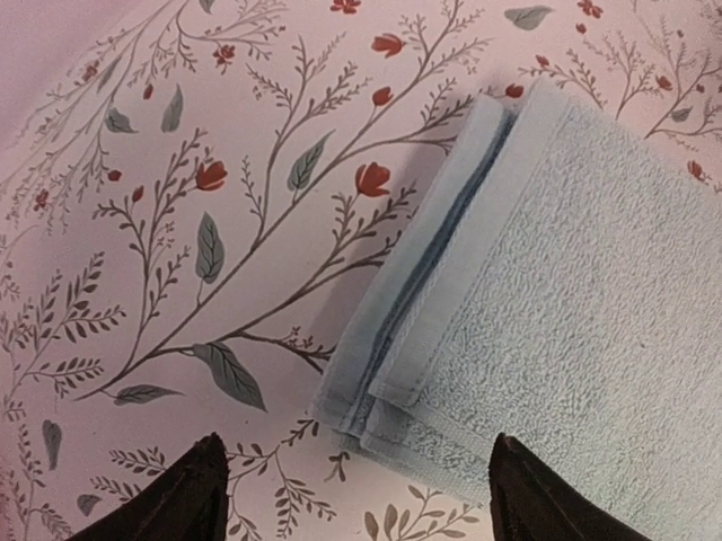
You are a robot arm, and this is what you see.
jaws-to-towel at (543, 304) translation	Right: 6.8 cm / up: 1.8 cm / forward: 4.9 cm
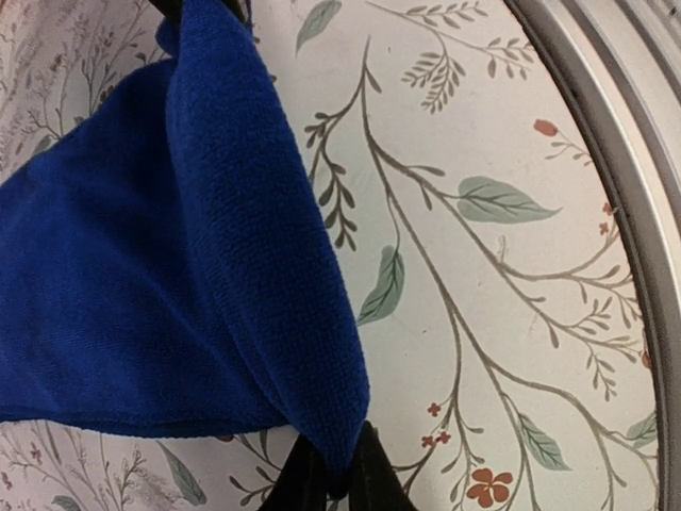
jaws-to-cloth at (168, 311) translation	Left: 6.0 cm / up: 1.7 cm / forward: 3.4 cm
